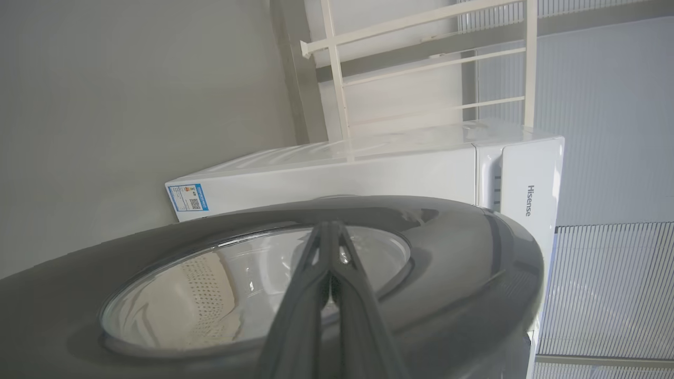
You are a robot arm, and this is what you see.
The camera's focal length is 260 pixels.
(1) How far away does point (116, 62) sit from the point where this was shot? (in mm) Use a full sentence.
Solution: The camera depth at point (116, 62) is 527 mm.
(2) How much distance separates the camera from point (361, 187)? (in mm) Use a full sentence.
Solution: The camera sees point (361, 187) at a depth of 456 mm.
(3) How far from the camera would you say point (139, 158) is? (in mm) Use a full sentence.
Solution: Measured from the camera, point (139, 158) is 565 mm away.
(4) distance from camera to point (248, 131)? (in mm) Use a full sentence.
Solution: From the viewpoint of this photo, point (248, 131) is 890 mm away.
